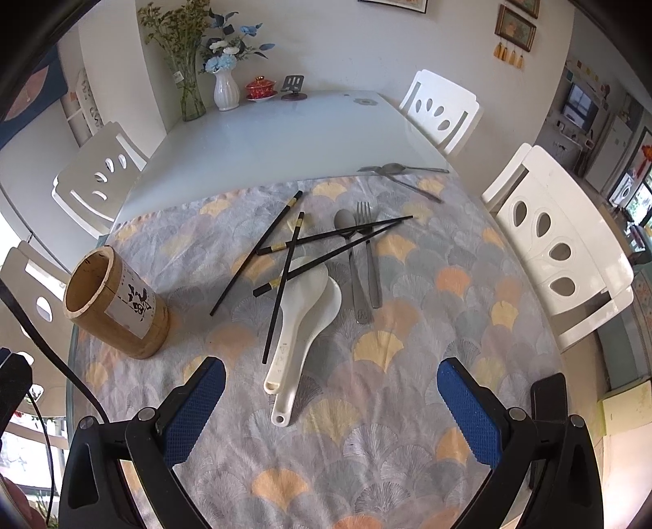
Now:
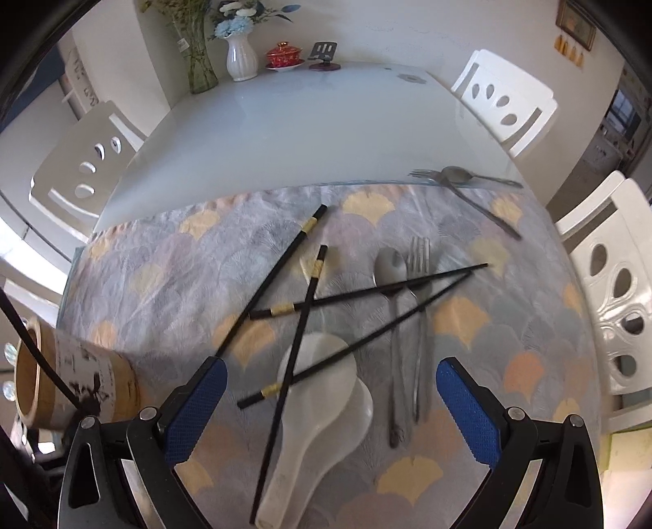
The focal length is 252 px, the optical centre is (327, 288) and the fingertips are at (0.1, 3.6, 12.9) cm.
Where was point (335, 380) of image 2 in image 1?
[315, 277]
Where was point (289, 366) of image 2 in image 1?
[285, 270]
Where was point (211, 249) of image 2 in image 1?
[226, 221]
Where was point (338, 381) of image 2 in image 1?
[316, 278]
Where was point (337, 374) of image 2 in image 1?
[316, 274]
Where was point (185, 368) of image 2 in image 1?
[210, 292]
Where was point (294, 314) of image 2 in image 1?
[286, 249]
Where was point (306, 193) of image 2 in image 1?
[288, 185]
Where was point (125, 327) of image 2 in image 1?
[158, 277]
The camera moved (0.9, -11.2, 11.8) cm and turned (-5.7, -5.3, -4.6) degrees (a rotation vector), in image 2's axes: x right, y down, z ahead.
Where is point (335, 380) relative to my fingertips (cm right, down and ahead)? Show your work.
In image 1: (315, 277)
Lens distortion: small
Corrected for the turn = (315, 277) rotated by (5.7, 5.3, 4.6) degrees = (340, 252)
Disparity in y = 252 - 380 = -128 px
Pixels from centre = 252 - 288 = -36 px
Depth = (focal length · move down - pixels from centre · move ahead) / disparity = (252 · (-11.2) - (-36) · 11.8) / (-128) = (-2822.4 - (-424.8)) / (-128) = -2397.6 / (-128) = 18.7 cm
Right of the camera ≈ 0.7 cm
Down from the camera ≈ 7.2 cm
From the fingertips = (right, down, depth) - fingertips = (0.7, 7.2, 18.7) - (0.1, 3.6, 12.9) = (0.6, 3.6, 5.8) cm
If I closed now, would that point be between the fingertips? no
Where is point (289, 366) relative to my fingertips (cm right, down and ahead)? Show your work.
In image 1: (285, 270)
Lens distortion: small
Corrected for the turn = (285, 270) rotated by (5.7, 5.3, 4.6) degrees = (311, 242)
Disparity in y = 242 - 366 = -124 px
Pixels from centre = 242 - 288 = -46 px
Depth = (focal length · move down - pixels from centre · move ahead) / disparity = (252 · (-11.2) - (-46) · 11.8) / (-124) = (-2822.4 - (-542.8)) / (-124) = -2279.6 / (-124) = 18.4 cm
Right of the camera ≈ -2.8 cm
Down from the camera ≈ 6.0 cm
From the fingertips = (right, down, depth) - fingertips = (-2.8, 6.0, 18.4) - (0.1, 3.6, 12.9) = (-2.9, 2.4, 5.5) cm
If I closed now, would that point be between the fingertips? no
